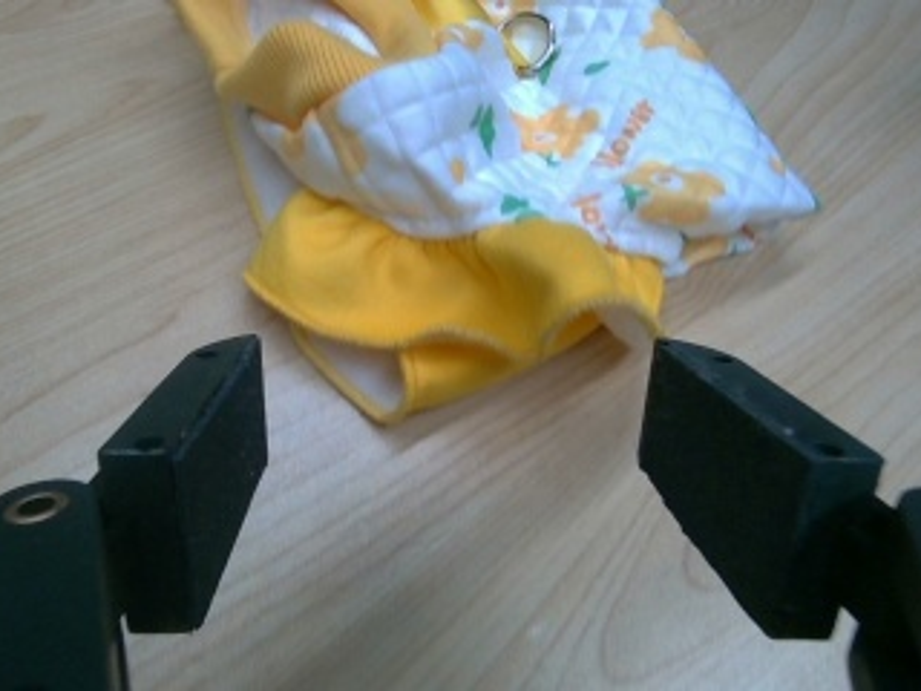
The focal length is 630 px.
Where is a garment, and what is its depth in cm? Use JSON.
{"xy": [484, 202], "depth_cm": 14.8}
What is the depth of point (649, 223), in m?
0.172
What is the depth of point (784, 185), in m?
0.179
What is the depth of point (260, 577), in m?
0.132
